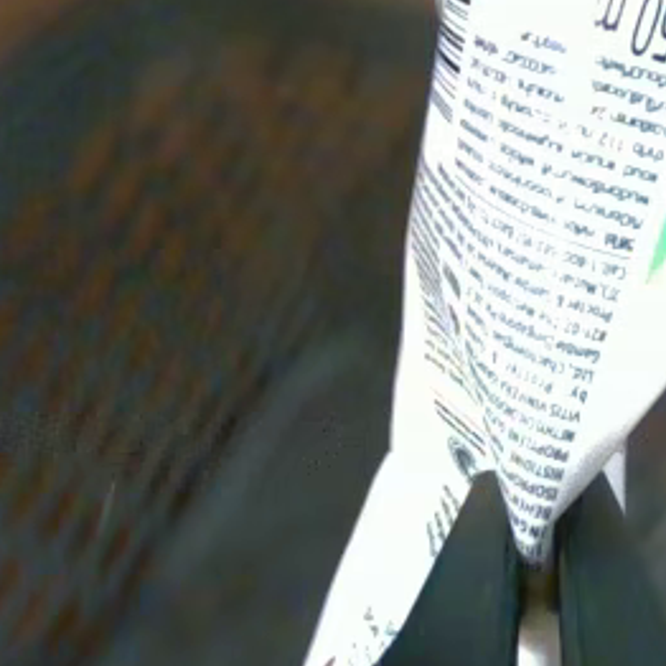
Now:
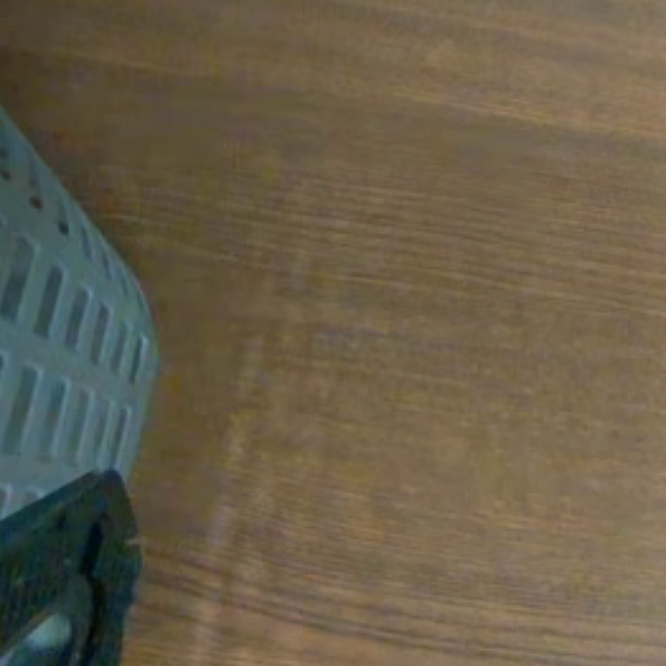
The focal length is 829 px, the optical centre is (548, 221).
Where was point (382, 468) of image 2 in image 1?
out of view
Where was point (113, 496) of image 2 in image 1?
on the gripper
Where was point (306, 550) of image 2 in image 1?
out of view
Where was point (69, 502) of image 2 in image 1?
on the gripper
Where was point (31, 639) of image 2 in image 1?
on the gripper
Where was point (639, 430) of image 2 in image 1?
out of view
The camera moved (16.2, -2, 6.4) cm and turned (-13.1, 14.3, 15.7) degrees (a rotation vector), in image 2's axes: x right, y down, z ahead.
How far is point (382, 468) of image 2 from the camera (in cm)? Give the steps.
Match in image 1: out of view, so can't triangulate
Depth ≈ 39.6 cm
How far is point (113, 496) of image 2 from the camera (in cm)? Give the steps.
Match in image 1: it moves with the camera, so can't triangulate
Depth ≈ 9.1 cm
